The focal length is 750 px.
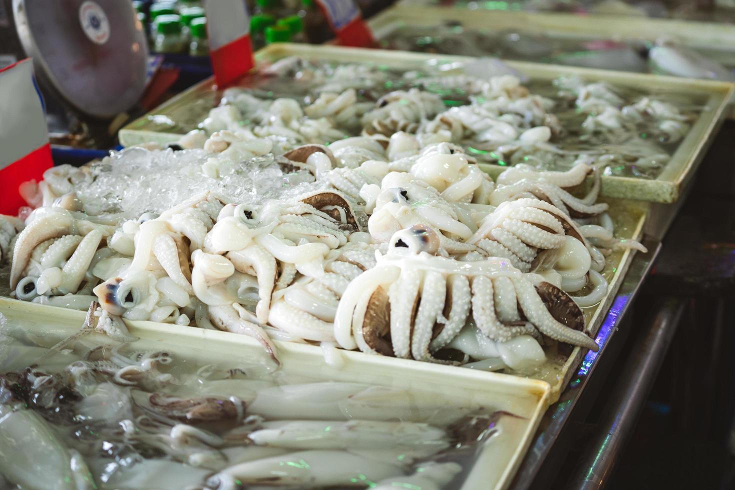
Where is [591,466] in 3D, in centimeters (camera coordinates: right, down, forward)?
(56, 56, 189)

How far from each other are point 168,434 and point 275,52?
336 cm

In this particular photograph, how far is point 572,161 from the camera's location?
9.59 feet

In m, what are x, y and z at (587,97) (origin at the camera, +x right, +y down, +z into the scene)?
(1.07, -0.72, 3.64)

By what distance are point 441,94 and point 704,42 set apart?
95.3 inches

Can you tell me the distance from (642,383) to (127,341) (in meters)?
1.53

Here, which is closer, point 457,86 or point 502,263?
point 502,263

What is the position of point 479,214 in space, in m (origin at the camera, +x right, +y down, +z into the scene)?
(0.33, -0.09, 2.20)

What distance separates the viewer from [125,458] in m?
1.55

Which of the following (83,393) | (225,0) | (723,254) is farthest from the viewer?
(225,0)

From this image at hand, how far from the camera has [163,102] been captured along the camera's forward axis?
13.9 feet

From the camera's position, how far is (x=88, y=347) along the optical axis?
1918 millimetres

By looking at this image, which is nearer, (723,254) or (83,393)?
(83,393)

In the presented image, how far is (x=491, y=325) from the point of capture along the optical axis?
5.68 feet

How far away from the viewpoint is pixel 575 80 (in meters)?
3.89

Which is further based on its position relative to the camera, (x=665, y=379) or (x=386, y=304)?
(x=665, y=379)

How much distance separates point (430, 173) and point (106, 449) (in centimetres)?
119

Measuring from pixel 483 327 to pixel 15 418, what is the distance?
3.48 ft

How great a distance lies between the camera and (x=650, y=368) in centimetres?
242

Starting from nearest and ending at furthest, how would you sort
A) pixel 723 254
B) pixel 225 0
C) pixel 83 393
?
pixel 83 393
pixel 723 254
pixel 225 0

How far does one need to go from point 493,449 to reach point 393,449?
0.68 feet

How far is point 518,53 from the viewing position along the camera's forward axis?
198 inches

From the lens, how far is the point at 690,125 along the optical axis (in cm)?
329
